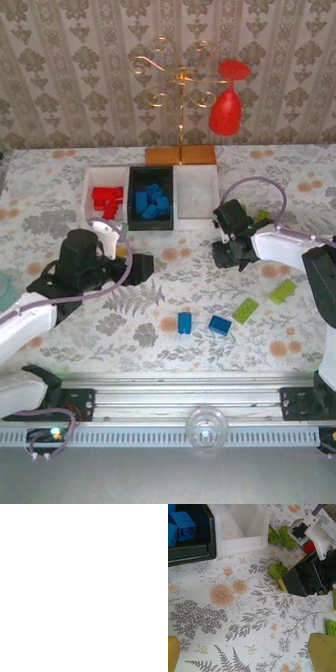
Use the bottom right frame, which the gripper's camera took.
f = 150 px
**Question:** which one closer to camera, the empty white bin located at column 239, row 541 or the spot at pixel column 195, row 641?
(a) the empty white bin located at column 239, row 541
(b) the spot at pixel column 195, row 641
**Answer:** (b) the spot at pixel column 195, row 641

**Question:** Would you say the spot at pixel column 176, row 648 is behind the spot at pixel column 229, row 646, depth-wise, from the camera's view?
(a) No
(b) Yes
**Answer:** (a) No

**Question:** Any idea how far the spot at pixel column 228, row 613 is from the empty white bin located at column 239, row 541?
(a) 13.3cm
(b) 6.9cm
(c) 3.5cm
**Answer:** (a) 13.3cm

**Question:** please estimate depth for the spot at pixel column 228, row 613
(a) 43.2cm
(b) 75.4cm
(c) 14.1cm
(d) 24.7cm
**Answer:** (d) 24.7cm

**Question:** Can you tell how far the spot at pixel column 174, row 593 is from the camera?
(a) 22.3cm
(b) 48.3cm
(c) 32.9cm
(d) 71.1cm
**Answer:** (a) 22.3cm

